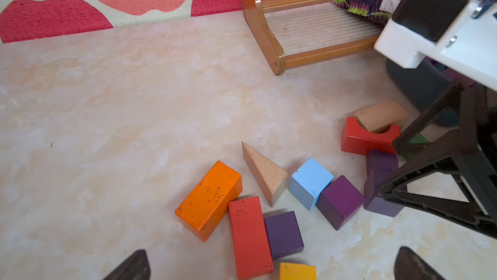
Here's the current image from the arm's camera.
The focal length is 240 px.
Prompt: gripper aperture needed for the purple cube at [282, 235] in millimeters? Roughly is fine. Number only.
Response: 29

Prompt: Report the depth value at the purple cube at [282, 235]. Give it in millimeters. Roughly is fine. Number only.
Response: 211

Prompt: What's the depth of the red bar at [249, 238] in this frame in millimeters? Roughly is fine. Number only.
Response: 208

